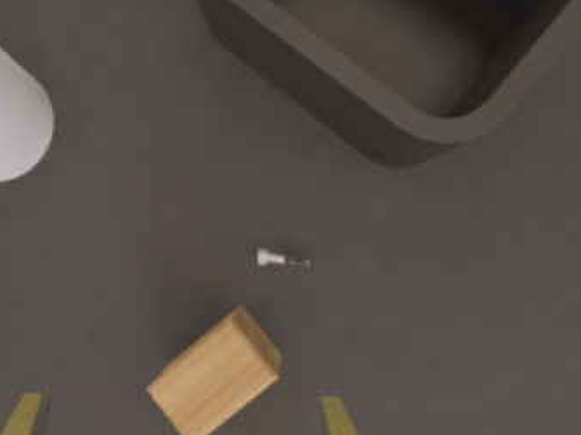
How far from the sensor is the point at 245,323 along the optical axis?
0.830 feet

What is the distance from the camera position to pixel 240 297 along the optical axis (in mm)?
276

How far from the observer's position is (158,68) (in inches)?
10.88

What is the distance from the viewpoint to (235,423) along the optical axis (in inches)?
10.85

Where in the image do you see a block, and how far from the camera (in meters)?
(215, 376), 0.234 meters

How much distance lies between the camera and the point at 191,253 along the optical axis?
0.276 meters

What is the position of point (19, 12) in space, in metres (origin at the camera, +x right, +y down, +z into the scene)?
(-0.129, -0.098, 0.277)

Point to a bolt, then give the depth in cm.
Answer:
(278, 259), 27.0 cm

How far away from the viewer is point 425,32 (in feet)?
0.893

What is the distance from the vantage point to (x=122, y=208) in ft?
0.907

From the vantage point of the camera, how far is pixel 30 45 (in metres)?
0.277

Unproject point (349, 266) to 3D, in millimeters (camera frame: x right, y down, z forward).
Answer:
(24, 20, 275)
